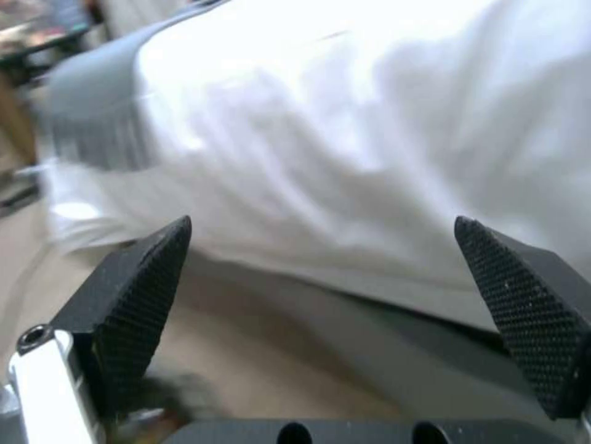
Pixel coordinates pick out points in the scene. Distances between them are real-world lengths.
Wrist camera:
distance from the point at x=494, y=274 to the point at x=504, y=305? Answer: Approximately 0.3 inches.
Compute the depth of the point at x=504, y=305 in camera coordinates. Answer: Approximately 3.7 inches.
distance camera the point at x=494, y=274 Answer: Approximately 3.9 inches.
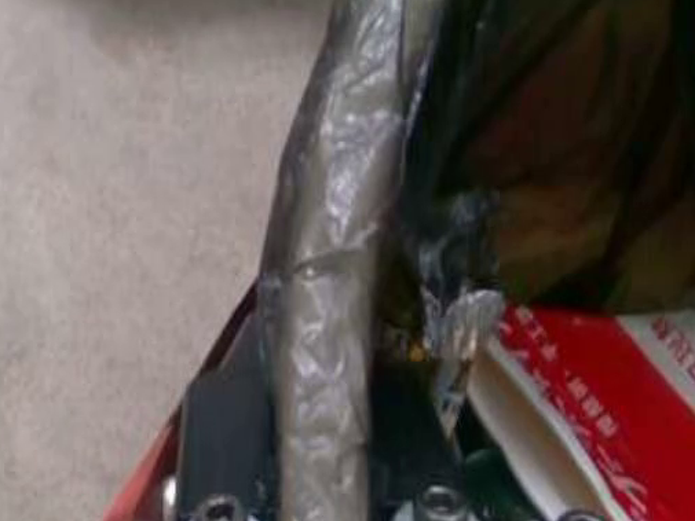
distance from the point at x=149, y=21 to the point at x=84, y=455? Answer: Approximately 12.8 inches.
Compute the depth of the point at x=84, y=455 in camera coordinates. Answer: Approximately 14.9 inches.
distance camera the point at x=63, y=252 Answer: Approximately 17.9 inches.
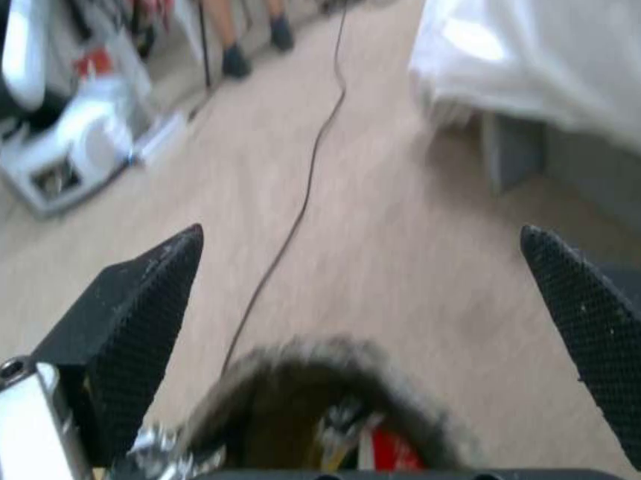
distance from the point at x=199, y=353 to the point at x=343, y=325? Answer: Approximately 10.7 inches.
Compute the depth of the point at x=472, y=196 in camera coordinates. Answer: Approximately 24.1 inches.
distance camera the point at x=343, y=325 Answer: Approximately 22.9 inches.
